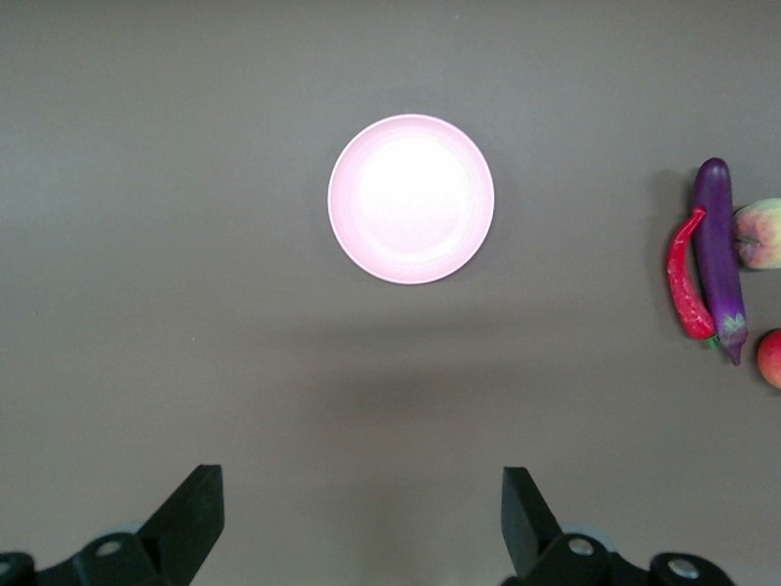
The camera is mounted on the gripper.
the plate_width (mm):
196
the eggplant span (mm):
236
